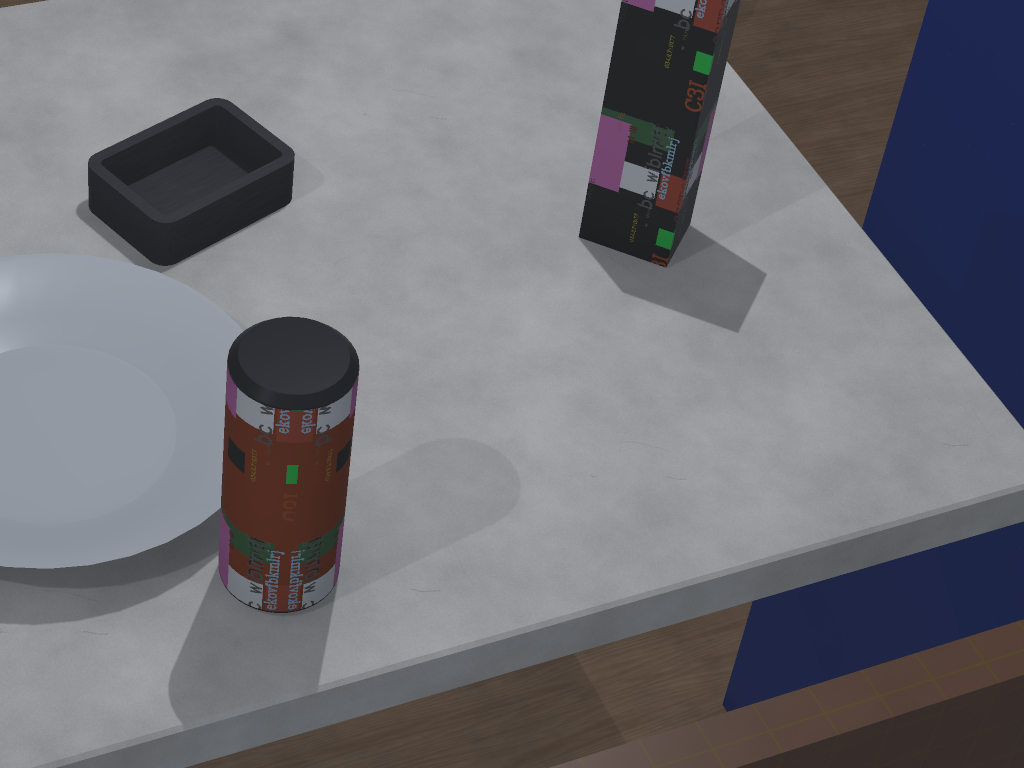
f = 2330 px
The estimated distance from the tray at (190, 181) to the surface at (605, 60) is 26.3 cm.
The distance from the camera to the tray at (190, 181) is 120.5 cm.
Between the can at (286, 462) and the surface at (340, 107), the lens is nearest to the can at (286, 462).
In this photo, of the surface at (230, 579) and the surface at (745, 172), the more distant one is the surface at (745, 172).
The image puts the surface at (605, 60) at a depth of 132.7 cm.
The distance from the camera to the surface at (664, 226) is 118.7 cm.
Along the depth axis, the surface at (237, 204) lies beyond the surface at (73, 555) by 17.7 cm.
